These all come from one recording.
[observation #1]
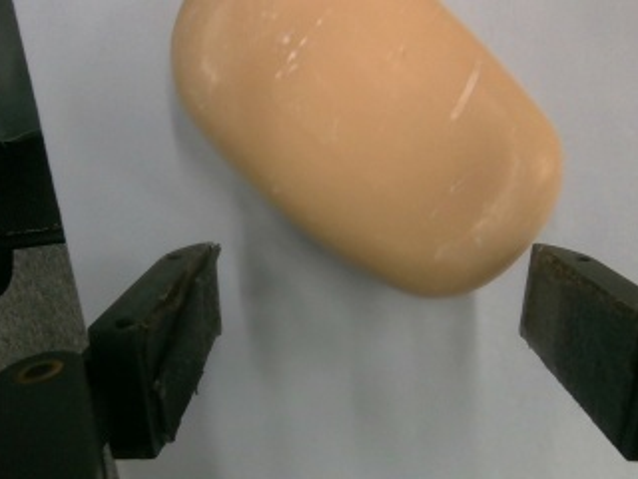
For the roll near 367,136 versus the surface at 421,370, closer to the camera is the roll near 367,136.
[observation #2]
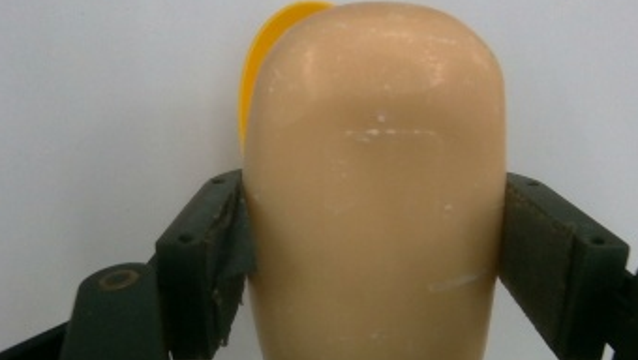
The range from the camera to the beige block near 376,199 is 7.9 centimetres.
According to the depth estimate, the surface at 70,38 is 19.1 centimetres from the camera.
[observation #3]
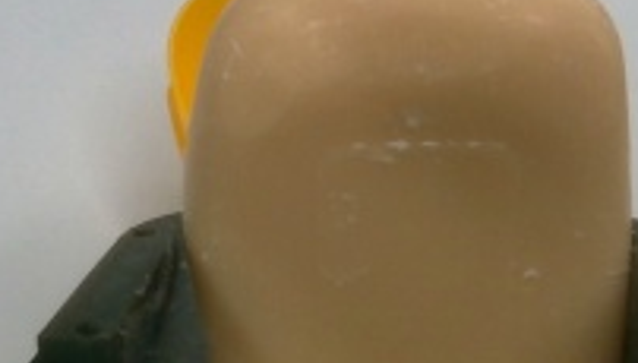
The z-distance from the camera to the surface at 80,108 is 23.3 centimetres.
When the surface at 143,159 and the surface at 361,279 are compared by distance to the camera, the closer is the surface at 361,279.
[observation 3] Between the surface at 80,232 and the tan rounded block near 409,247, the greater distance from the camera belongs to the surface at 80,232.
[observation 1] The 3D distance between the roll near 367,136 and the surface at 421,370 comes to 7.5 centimetres.
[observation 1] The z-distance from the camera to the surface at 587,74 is 11.6 centimetres.
